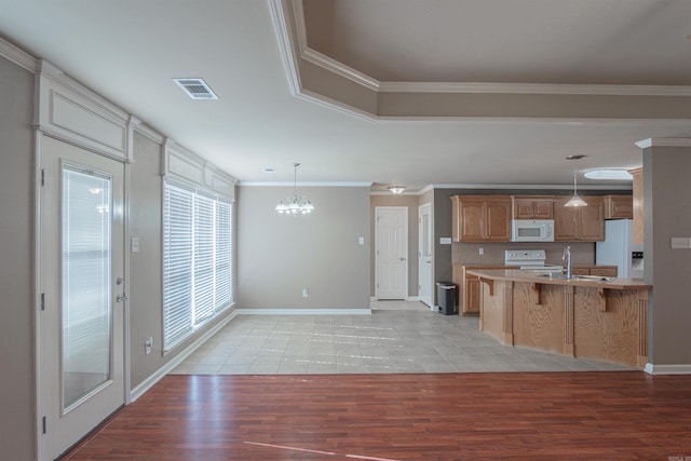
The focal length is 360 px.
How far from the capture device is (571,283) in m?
4.09

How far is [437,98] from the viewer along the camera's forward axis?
10.1 feet

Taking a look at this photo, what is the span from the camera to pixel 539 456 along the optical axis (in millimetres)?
2365

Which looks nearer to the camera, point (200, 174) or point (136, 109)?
point (136, 109)

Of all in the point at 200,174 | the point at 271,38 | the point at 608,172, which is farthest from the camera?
the point at 608,172

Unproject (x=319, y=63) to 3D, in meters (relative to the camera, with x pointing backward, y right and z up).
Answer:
(-2.58, -0.19, 1.21)

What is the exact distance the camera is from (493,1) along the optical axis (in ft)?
6.52

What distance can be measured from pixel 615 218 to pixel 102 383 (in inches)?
309

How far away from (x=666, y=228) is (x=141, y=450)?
516 cm

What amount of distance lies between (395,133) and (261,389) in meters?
2.72

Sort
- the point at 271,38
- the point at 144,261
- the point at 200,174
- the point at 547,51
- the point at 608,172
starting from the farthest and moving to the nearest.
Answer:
the point at 608,172, the point at 200,174, the point at 144,261, the point at 547,51, the point at 271,38

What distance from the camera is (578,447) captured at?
97.0 inches

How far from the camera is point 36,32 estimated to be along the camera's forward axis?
1771mm

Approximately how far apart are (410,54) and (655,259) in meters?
3.40

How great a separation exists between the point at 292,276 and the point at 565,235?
16.7 feet

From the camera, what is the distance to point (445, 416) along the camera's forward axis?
2873mm

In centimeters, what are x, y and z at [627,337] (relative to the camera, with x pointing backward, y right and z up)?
(-395, 312, -118)

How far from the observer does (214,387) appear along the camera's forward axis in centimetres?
340

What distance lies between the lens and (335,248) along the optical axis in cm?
659

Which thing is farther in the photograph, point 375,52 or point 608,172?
point 608,172

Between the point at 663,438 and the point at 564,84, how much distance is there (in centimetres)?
281

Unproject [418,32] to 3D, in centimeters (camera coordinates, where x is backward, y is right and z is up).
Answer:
(-230, 47, 127)
